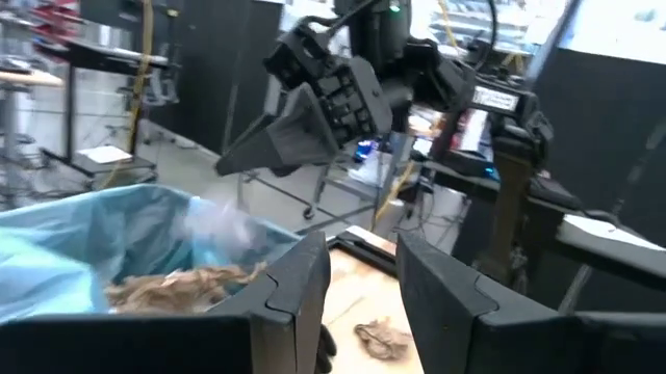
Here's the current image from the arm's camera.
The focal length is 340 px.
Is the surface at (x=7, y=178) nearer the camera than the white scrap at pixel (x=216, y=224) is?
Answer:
nope
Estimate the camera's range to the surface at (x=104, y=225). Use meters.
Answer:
0.293
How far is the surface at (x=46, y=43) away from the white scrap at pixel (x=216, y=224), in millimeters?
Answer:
2848
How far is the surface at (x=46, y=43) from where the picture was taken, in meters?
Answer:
2.249
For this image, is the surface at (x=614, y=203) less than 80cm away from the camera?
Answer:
nope
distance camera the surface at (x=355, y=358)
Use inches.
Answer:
20.2
